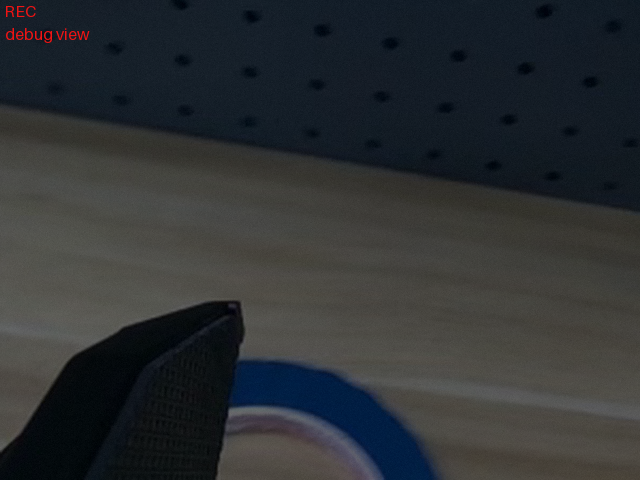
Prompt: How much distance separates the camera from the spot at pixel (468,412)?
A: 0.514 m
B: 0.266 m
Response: B

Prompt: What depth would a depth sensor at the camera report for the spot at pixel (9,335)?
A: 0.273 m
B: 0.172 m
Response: A

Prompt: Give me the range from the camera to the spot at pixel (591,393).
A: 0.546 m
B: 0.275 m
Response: B

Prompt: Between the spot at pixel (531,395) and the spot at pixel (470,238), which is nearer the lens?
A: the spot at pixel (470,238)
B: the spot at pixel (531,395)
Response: B

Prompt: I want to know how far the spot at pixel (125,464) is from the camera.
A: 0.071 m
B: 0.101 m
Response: A

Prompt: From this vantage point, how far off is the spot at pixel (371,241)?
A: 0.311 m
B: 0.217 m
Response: A

